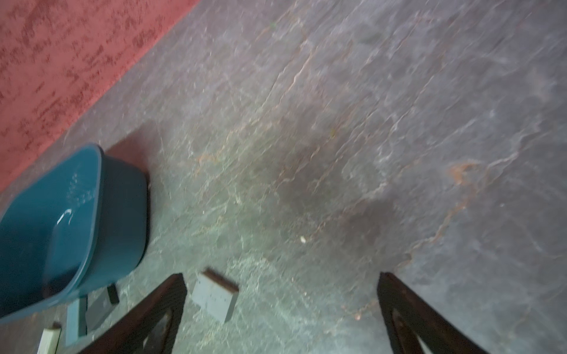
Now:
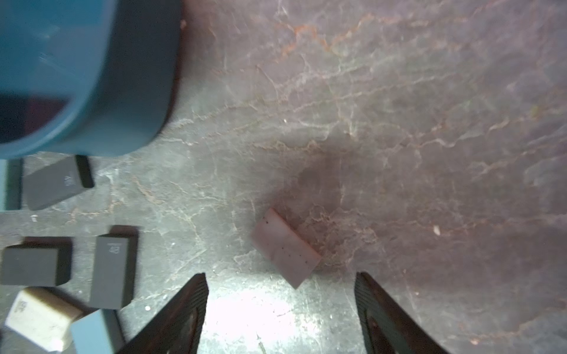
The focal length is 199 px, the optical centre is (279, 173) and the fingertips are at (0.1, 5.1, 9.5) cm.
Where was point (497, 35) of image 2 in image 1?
[296, 104]
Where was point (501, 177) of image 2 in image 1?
[329, 183]
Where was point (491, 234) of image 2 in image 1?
[337, 224]
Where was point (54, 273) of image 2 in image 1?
out of view
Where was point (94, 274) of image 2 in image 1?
out of view
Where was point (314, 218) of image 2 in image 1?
[231, 267]
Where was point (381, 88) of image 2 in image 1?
[246, 166]
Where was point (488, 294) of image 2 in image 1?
[353, 272]
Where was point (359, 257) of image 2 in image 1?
[262, 282]
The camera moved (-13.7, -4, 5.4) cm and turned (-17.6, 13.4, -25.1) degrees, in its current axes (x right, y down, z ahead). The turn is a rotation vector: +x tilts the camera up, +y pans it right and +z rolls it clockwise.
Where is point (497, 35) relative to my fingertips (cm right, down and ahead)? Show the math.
Same point in image 1: (296, 104)
Lens distortion: small
Without the rotation = (296, 104) rotated by (17.6, -13.4, 25.1) degrees = (296, 34)
Parallax in x = 296 - 497 = -201 px
Pixels from centre = 296 - 279 = 17 px
Depth = (focal length · move right - pixels from centre · move ahead) / parallax = (199 · (-13.7) - 17 · 5.4) / (-201) = (-2726.3 - 91.8) / (-201) = -2818.1 / (-201) = 14.0 cm
Right of the camera ≈ 15.4 cm
Down from the camera ≈ -9.1 cm
Offset = (right, down, depth) - fingertips = (15.4, -9.1, 14.0) - (0.1, 5.1, 9.5) = (15.3, -14.2, 4.5) cm
Between the fingers? no
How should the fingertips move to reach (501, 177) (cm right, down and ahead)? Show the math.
Same point in image 1: (329, 183)
Lens distortion: small
Without the rotation = (329, 183) rotated by (17.6, -13.4, 25.1) degrees = (287, 133)
Parallax in x = 287 - 501 = -214 px
Pixels from centre = 287 - 279 = 8 px
Depth = (focal length · move right - pixels from centre · move ahead) / parallax = (199 · (-13.7) - 8 · 5.4) / (-214) = (-2726.3 - 43.2) / (-214) = -2769.5 / (-214) = 12.9 cm
Right of the camera = (x - centre x) · depth / focal length = (501 - 279) · 12.9 / 199 = 14.4 cm
Down from the camera = (y - centre y) · depth / focal length = (177 - 173) · 12.9 / 199 = 0.3 cm
Offset = (right, down, depth) - fingertips = (14.4, 0.3, 12.9) - (0.1, 5.1, 9.5) = (14.3, -4.8, 3.4) cm
Between the fingers? no
